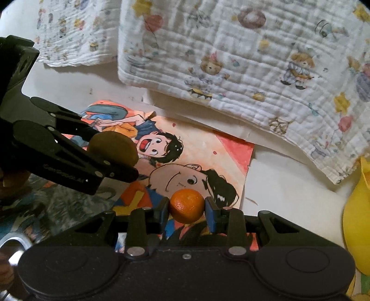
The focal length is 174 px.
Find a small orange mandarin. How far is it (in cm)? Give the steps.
Pixel: (187, 205)
Edge pixels: (187, 187), (187, 224)
Apparent size = 224 - 187 = 37 px
Physical size ≈ 3.1 cm
Depth = focal length · physical size / apparent size = 174 · 3.1 / 37 = 14.6 cm
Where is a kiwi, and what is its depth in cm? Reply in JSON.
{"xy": [112, 147], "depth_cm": 17.2}
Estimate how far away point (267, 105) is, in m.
0.216
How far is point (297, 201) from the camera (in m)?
0.230
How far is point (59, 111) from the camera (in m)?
0.160
